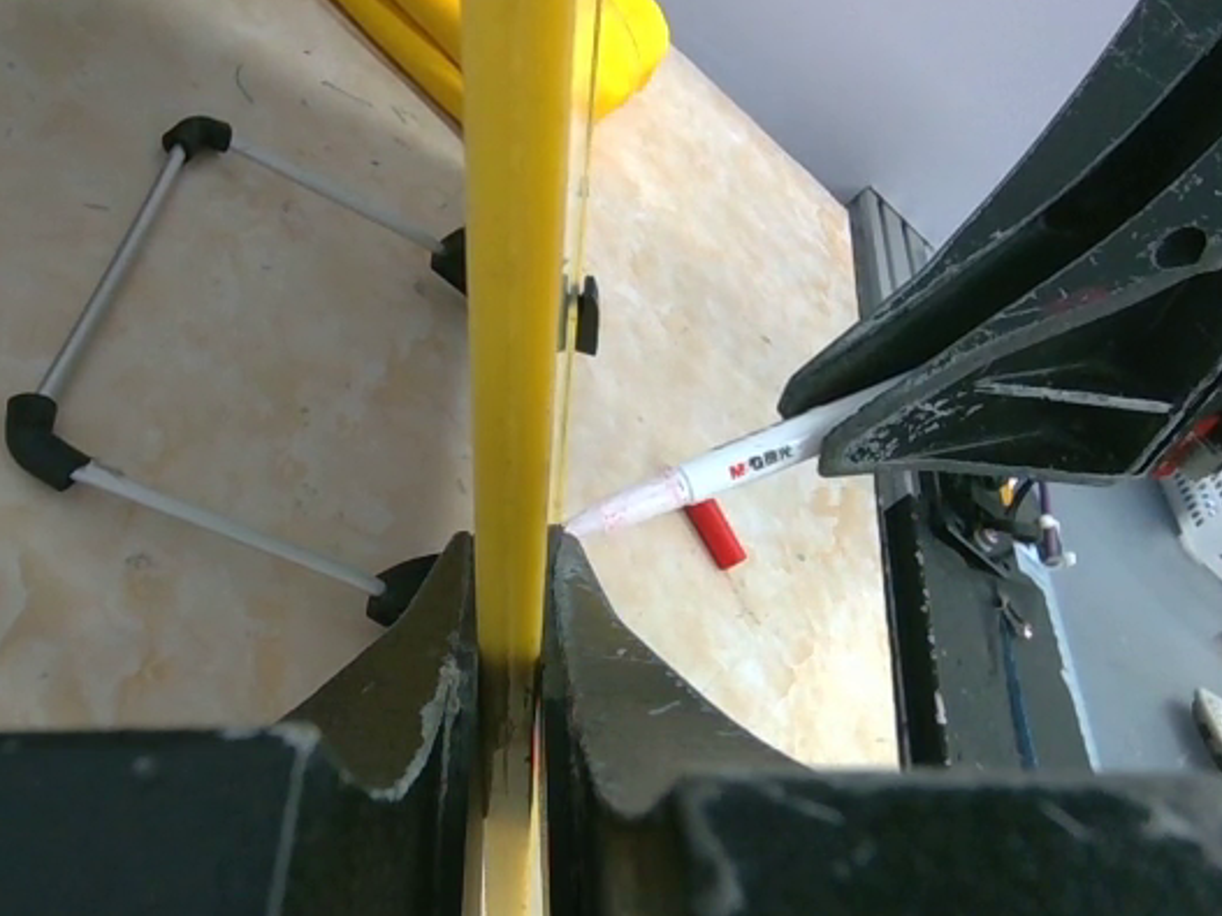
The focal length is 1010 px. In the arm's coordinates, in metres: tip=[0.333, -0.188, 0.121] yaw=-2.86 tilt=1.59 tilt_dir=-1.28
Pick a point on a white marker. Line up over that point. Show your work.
White marker: pixel (784, 446)
Where the gripper would land: (227, 806)
Error right in the image ≈ 0.073 m
Error up in the image ≈ 0.059 m
Image right, in the arm's axes = (cos(yaw), sin(yaw)) = (cos(-2.86), sin(-2.86)) = (-0.961, -0.278)
Image up, in the arm's axes = (-sin(yaw), cos(yaw)) = (0.278, -0.961)
Move = error right * image right + error up * image up = 0.073 * (-0.961, -0.278) + 0.059 * (0.278, -0.961) = (-0.054, -0.077) m
Target = tip + move = (0.333, -0.188) + (-0.054, -0.077) = (0.279, -0.265) m
Length of the move = sqrt((-0.054)^2 + (-0.077)^2) = 0.094 m
Lined up already (within 0.02 m)? 0.094 >= 0.02, so no
